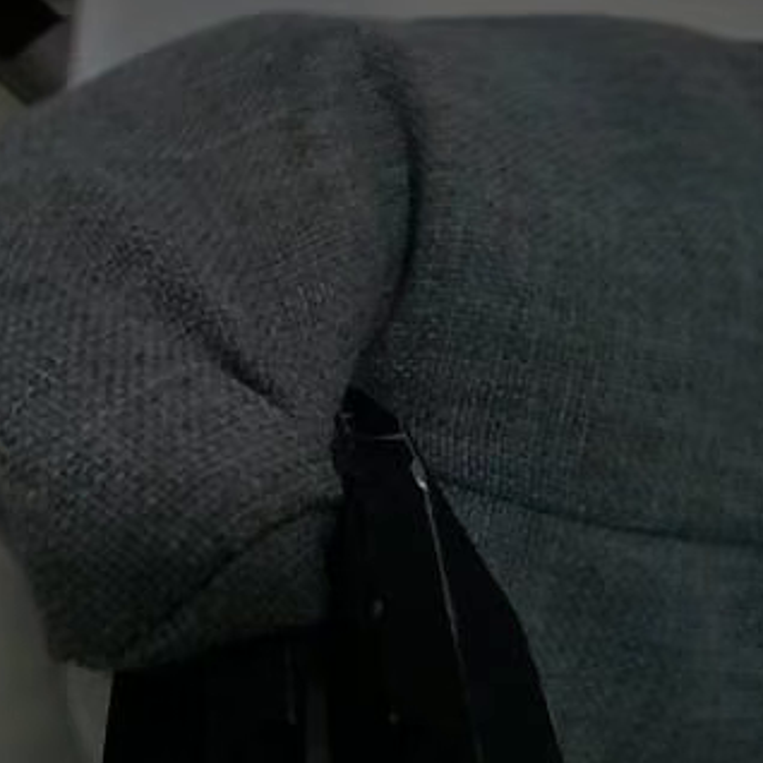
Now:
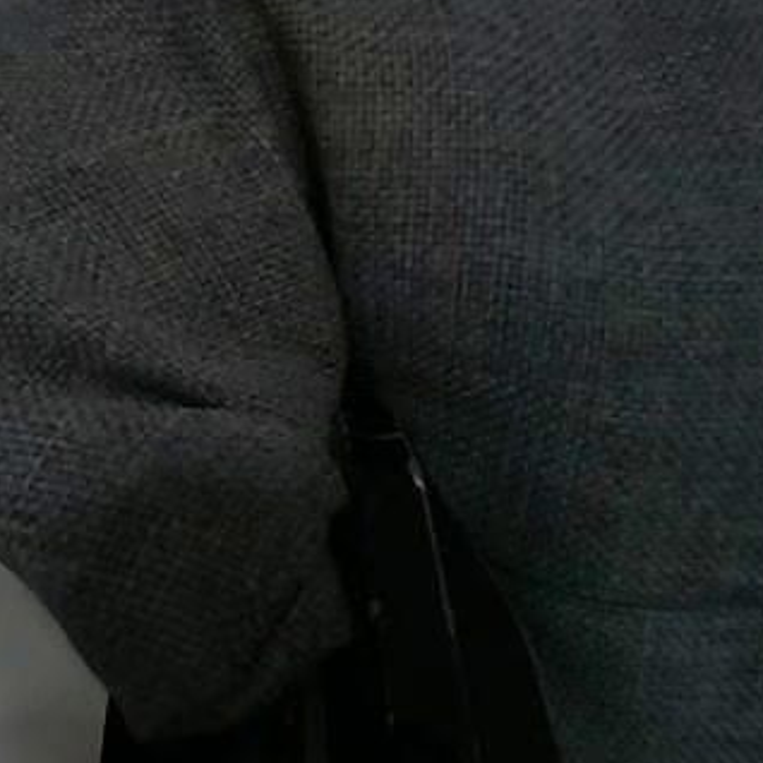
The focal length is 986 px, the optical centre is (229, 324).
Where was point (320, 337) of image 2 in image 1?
moved
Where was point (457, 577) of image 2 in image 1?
on the gripper
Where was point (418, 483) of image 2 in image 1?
on the gripper
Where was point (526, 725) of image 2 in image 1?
on the gripper
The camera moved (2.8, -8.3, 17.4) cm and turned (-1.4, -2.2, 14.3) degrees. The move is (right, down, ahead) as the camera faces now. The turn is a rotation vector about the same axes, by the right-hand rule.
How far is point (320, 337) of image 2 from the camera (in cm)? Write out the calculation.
Same point in image 1: it moved, so can't triangulate
Depth ≈ 8.3 cm
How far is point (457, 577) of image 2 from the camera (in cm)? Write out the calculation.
Same point in image 1: it moves with the camera, so can't triangulate
Depth ≈ 7.2 cm
